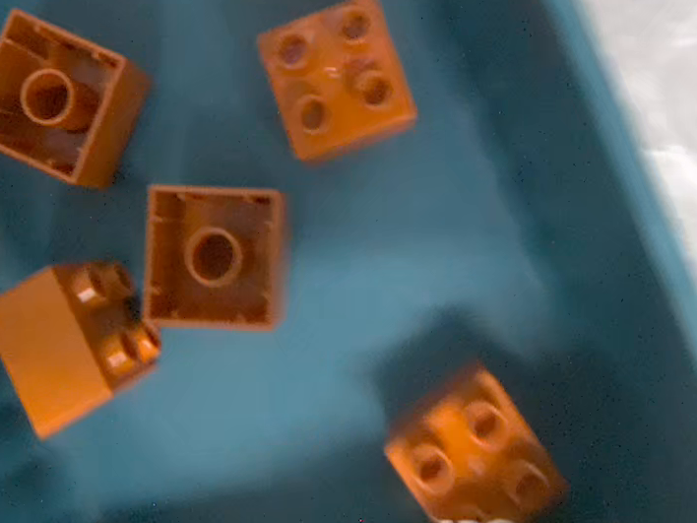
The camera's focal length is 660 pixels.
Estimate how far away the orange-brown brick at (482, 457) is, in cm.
15.4
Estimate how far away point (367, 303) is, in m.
0.179
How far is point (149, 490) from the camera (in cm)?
17.8
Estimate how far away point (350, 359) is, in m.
0.179
